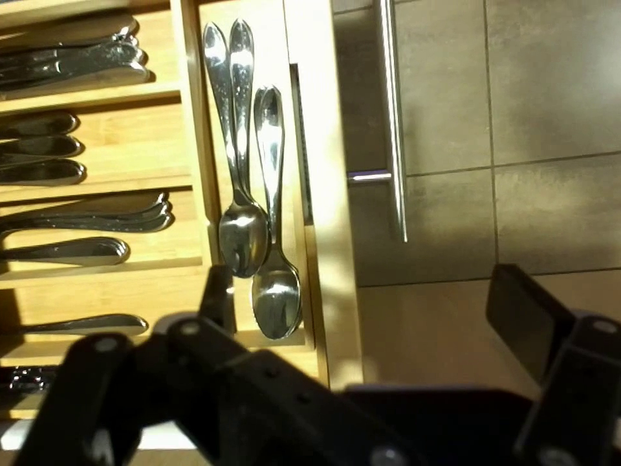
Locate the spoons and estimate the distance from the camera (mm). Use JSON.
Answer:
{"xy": [277, 300], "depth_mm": 313}

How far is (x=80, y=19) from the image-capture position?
0.31 meters

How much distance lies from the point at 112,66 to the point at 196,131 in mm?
80

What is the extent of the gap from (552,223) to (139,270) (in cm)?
91.1

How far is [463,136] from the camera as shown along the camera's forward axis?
3.246 feet

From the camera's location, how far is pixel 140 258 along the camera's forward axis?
1.118ft

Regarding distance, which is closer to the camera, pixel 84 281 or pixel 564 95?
pixel 84 281

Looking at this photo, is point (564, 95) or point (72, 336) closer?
point (72, 336)

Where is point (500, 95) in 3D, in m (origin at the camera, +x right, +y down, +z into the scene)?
(0.373, -0.272, 0.970)

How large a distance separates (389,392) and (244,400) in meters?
0.03

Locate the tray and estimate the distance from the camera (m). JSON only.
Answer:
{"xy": [83, 298], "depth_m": 0.348}

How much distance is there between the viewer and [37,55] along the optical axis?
31.8 centimetres

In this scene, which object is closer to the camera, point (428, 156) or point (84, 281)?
point (84, 281)

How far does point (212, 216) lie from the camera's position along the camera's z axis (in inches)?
12.27

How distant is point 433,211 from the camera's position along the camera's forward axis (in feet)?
3.35

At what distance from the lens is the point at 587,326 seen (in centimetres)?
12.4

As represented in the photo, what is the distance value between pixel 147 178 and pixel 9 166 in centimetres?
10.9

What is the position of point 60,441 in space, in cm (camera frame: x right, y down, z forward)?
(-4.2, 3.5, 7.7)

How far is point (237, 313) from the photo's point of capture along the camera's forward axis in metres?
0.34
